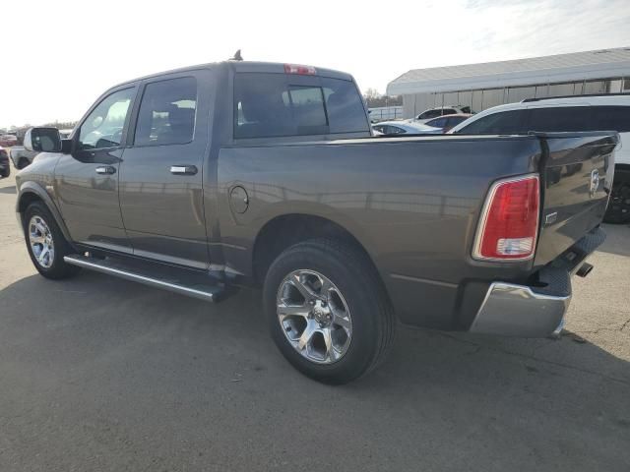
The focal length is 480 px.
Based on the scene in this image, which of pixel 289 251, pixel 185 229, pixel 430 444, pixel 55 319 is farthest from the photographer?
pixel 55 319

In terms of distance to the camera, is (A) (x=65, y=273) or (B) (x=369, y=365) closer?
(B) (x=369, y=365)

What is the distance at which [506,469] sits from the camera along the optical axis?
7.25 feet

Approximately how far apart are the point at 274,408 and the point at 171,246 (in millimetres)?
1550

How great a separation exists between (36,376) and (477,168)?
9.95 feet

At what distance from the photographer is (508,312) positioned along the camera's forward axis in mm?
2262

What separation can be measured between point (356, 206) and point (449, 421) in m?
1.28

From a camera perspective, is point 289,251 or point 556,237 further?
point 289,251

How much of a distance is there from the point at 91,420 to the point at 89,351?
0.91m

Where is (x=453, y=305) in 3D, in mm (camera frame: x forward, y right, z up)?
(2377, 691, -347)

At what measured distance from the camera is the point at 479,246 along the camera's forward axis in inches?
86.1

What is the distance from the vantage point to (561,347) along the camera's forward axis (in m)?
3.36

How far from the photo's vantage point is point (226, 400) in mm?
2828

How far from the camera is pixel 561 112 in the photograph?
7008 mm

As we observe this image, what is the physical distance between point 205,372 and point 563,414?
85.3 inches

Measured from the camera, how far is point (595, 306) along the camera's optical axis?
4.03 meters

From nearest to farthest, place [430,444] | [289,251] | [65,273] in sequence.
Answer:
[430,444] → [289,251] → [65,273]

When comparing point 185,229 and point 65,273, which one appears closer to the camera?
point 185,229

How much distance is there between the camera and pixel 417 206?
7.59 ft

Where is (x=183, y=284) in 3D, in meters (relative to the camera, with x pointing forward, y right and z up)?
(3.47, -0.96, -0.35)

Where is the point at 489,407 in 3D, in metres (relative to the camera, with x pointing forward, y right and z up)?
(2.70, 0.99, -0.97)

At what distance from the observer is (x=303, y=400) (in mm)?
2814

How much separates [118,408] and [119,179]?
1845 millimetres
